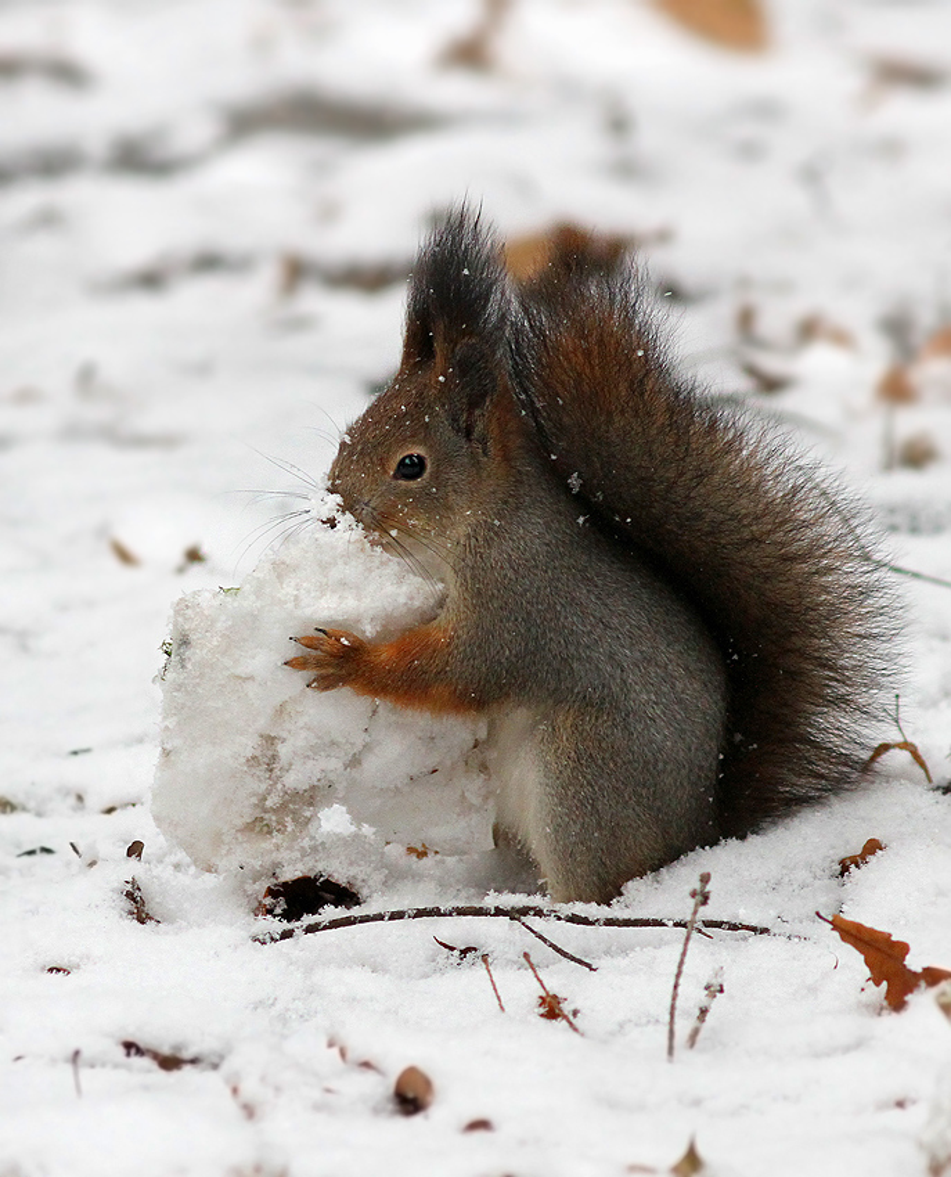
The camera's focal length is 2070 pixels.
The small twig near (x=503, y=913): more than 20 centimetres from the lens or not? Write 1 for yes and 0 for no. 1
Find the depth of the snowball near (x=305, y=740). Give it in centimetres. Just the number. 60.8
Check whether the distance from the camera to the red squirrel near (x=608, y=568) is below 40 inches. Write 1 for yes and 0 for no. 1
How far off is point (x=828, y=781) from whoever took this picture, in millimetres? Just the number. 639
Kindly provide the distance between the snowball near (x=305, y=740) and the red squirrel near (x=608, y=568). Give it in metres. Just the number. 0.110
